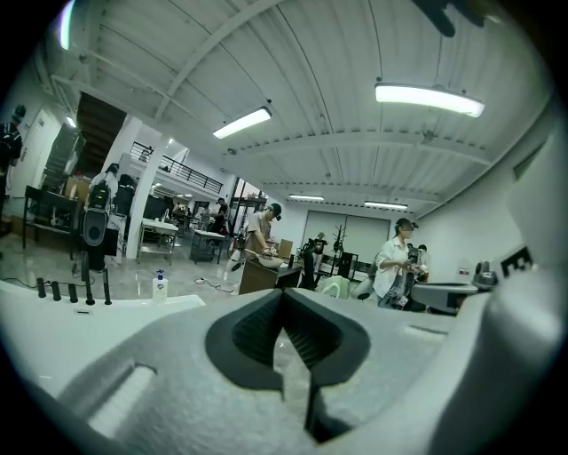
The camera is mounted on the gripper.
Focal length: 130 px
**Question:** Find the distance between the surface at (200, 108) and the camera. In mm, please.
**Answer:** 1662 millimeters.

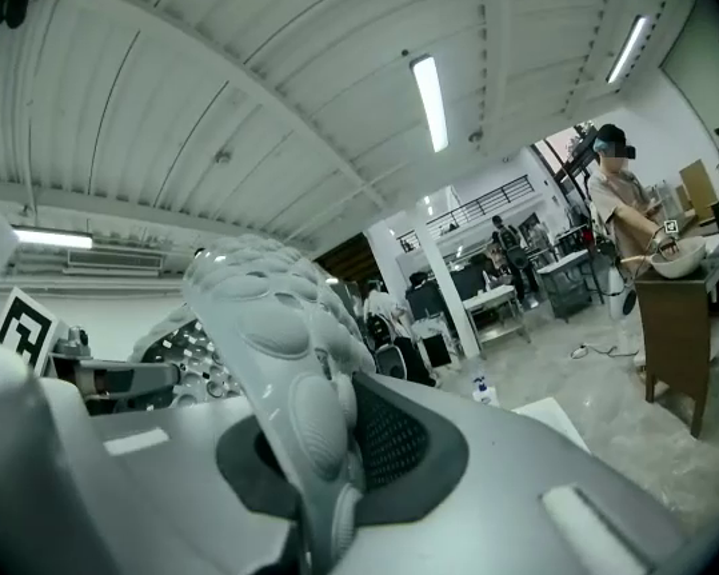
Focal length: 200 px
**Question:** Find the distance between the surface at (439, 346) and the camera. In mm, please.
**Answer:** 2559 millimeters.

